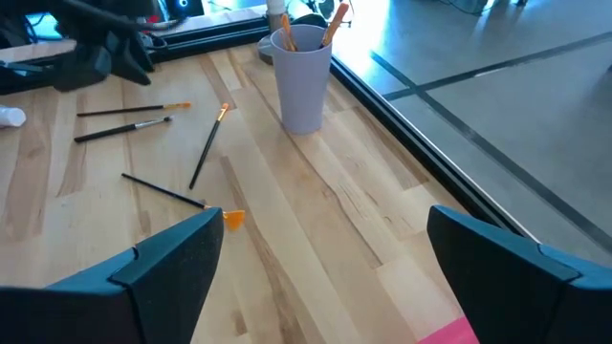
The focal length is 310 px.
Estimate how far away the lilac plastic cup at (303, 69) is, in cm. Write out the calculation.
Real span ~ 13.9 cm
Endpoints: (299, 25), (310, 132)
Span in pixels = sqrt((310 - 299)**2 + (132 - 25)**2) = 108 px
Depth = focal length * real span / span in pixels = 310 * 13.9 / 108 = 39.9 cm
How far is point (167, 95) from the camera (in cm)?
51.9
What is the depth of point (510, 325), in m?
0.072
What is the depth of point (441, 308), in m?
0.287
